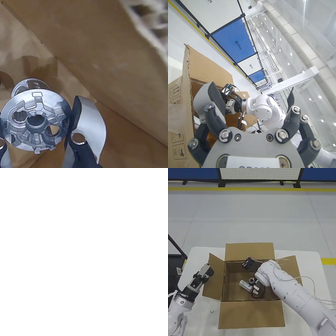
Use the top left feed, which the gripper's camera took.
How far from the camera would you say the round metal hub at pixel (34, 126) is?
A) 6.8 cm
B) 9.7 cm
B
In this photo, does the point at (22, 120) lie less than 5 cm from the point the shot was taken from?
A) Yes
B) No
B
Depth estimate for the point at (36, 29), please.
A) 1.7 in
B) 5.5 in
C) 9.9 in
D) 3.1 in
B
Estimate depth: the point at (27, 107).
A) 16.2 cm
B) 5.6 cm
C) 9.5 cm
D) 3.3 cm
C
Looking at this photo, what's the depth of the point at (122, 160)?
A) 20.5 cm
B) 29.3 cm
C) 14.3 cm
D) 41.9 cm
C
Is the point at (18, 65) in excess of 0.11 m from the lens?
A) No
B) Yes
B
